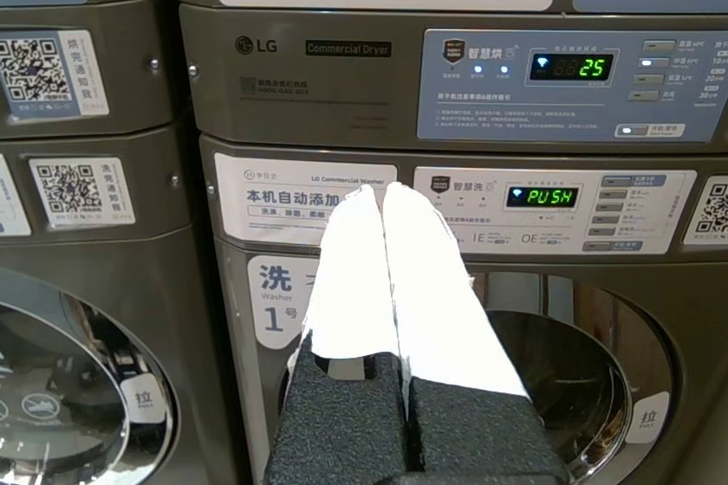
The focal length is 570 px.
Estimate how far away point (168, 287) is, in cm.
72.3
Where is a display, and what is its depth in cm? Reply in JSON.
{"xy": [557, 67], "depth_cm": 50.4}
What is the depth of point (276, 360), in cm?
75.2
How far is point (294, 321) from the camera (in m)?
0.707
